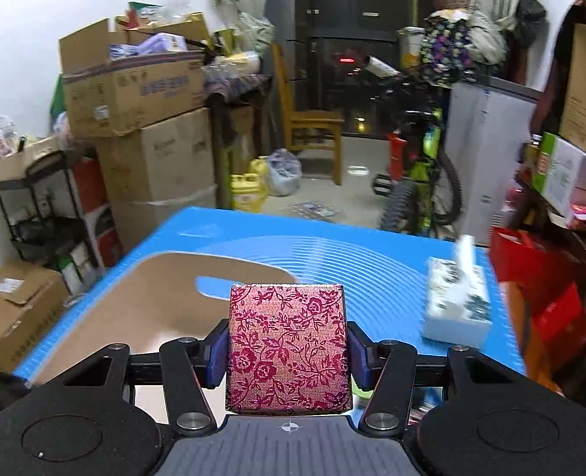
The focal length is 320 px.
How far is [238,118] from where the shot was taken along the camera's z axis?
158.0 centimetres

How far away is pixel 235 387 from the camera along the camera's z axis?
10.9 centimetres

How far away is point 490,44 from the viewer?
4.249 ft

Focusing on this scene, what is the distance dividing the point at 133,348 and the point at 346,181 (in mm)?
1931

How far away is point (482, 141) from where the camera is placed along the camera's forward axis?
3.914 ft

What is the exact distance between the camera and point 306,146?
2.040 metres

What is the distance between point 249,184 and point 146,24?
106.7cm

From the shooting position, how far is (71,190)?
94.5 cm

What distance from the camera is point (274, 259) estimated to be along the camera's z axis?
561 millimetres

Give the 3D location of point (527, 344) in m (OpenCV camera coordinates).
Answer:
(0.517, 0.225, 0.536)

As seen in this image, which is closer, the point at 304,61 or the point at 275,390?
the point at 275,390

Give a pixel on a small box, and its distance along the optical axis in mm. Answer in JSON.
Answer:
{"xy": [288, 348], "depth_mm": 116}

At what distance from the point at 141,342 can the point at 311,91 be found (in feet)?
9.823

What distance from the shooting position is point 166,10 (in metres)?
1.340

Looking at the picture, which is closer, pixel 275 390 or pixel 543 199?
pixel 275 390

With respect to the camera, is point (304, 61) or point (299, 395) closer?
point (299, 395)

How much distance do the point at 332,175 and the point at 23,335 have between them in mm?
2044

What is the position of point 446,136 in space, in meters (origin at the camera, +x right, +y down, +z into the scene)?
(0.941, -0.632, 1.740)

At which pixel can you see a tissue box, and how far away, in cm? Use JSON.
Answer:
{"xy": [459, 301], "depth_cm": 34.9}

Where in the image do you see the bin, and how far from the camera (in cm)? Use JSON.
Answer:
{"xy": [129, 322], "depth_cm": 33.8}
